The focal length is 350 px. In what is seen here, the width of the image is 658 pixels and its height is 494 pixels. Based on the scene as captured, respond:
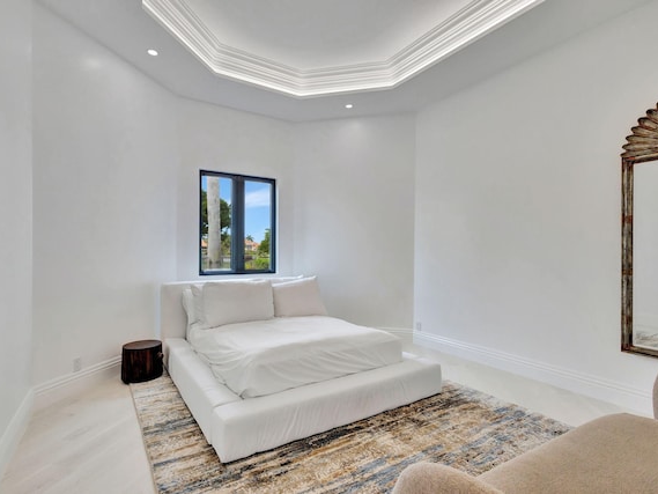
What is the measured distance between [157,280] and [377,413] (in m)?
2.67

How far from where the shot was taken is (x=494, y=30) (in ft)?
9.44

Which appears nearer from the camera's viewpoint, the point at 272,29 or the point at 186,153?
the point at 272,29

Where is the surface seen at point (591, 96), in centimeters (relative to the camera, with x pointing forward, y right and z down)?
(295, 216, -124)

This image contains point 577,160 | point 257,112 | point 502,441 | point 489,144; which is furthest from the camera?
point 257,112

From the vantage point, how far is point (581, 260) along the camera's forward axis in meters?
3.02

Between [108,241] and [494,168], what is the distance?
12.7 ft

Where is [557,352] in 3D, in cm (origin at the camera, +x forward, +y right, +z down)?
(316, 202, 93)

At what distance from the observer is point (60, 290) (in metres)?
2.81

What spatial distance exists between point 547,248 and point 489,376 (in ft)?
4.30

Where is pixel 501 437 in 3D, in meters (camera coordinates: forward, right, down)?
(2.27, 1.10, 1.22)

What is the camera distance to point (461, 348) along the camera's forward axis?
157 inches

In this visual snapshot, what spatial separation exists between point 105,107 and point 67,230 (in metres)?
1.20

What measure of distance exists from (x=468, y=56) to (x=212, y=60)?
2.48m

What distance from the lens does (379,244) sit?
4710 millimetres

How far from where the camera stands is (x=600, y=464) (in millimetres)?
1210

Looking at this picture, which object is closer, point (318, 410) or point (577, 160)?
point (318, 410)

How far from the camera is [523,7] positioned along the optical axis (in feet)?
8.71

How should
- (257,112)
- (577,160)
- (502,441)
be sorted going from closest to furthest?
(502,441), (577,160), (257,112)

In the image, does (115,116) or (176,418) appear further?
(115,116)

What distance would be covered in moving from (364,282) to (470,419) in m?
2.43

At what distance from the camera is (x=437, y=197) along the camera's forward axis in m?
4.30

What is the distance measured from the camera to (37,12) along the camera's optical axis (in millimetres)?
2567
